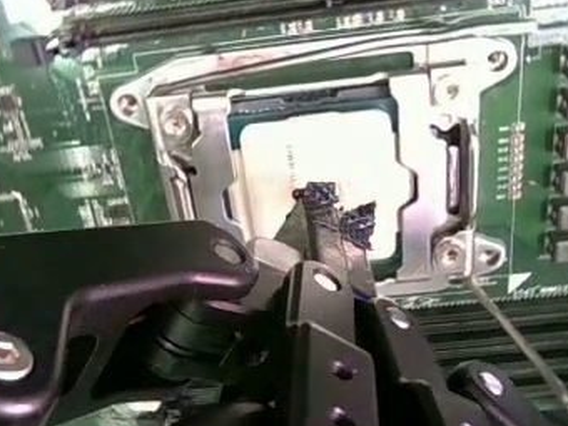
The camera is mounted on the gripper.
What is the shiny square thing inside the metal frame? A computer processor (CPU).
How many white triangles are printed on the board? There is one white triangle printed on the board.
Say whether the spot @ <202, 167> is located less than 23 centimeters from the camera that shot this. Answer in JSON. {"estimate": true}
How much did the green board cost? Can't tell from the photo.
